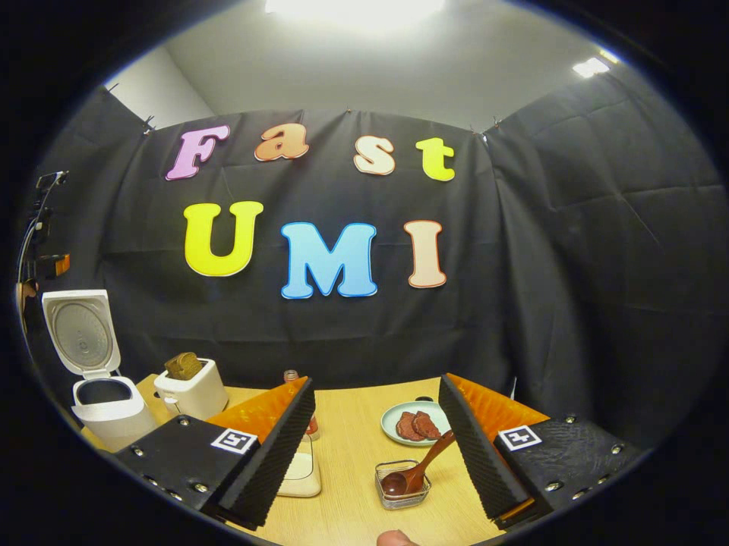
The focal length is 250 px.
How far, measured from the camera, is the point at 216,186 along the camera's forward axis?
2.577ft

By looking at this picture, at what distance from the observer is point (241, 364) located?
76.3cm

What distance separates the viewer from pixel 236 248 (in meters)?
0.793

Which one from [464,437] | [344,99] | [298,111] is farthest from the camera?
[344,99]

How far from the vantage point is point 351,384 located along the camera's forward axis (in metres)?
0.840

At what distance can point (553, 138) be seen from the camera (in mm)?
676

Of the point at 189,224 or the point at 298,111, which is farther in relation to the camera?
the point at 298,111

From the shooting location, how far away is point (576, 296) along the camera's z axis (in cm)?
63.3

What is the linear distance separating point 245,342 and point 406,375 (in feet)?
2.081

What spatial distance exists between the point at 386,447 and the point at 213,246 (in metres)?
0.896

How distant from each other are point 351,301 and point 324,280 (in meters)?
0.130

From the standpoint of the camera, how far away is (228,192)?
0.797 meters

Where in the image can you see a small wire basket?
[406, 500]

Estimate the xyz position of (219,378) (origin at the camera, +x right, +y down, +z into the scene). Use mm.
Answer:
(-420, 338, 545)

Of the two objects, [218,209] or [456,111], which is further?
[456,111]

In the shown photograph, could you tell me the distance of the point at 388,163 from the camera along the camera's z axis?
0.948 meters

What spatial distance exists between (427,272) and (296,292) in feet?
1.640

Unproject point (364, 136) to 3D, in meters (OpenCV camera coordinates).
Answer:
(-0.006, -0.700, 0.939)
